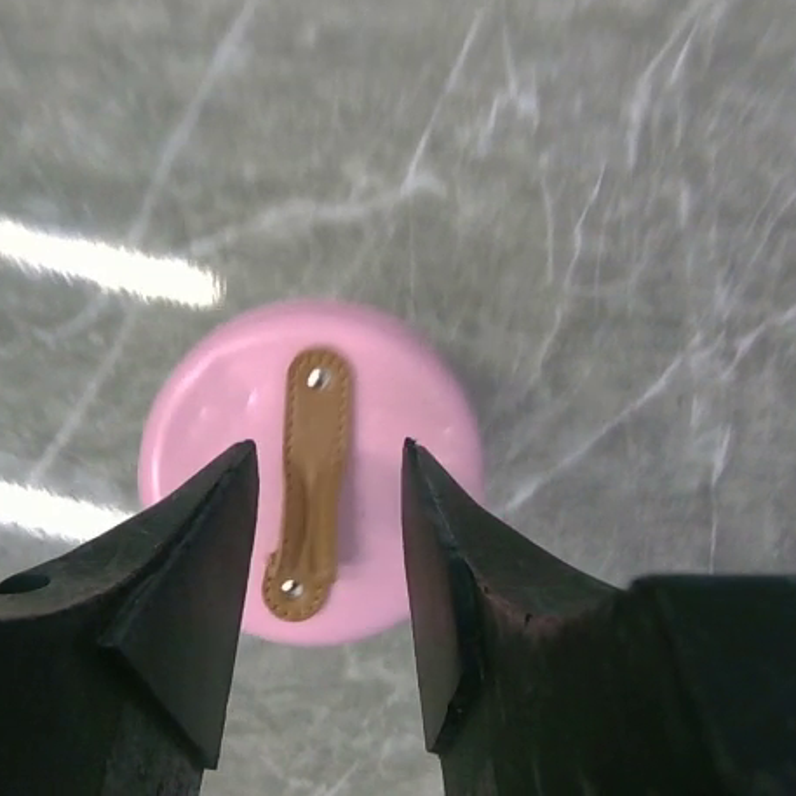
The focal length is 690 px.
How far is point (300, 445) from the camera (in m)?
0.202
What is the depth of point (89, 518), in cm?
37.0
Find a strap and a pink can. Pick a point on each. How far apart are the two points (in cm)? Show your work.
Strap: at (312, 483), depth ≈ 20.0 cm
Pink can: at (401, 415), depth ≈ 20.2 cm
Difference in the image plane ≈ 3.3 cm
Depth difference = 20.2 − 20.0 = 0.2 cm
Total distance = √(difference in the image plane² + depth difference²) = √(3.3² + 0.2²) = 3.3 cm
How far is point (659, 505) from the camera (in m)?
0.367
